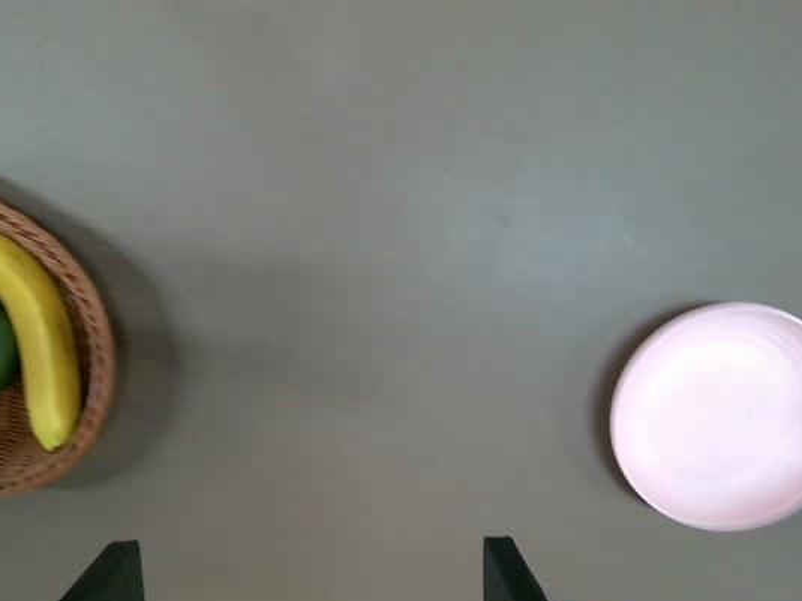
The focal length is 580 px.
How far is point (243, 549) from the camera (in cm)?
55.9
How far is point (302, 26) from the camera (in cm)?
48.0
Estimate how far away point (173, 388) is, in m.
0.537
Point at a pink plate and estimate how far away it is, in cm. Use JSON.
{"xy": [718, 409], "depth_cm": 50.2}
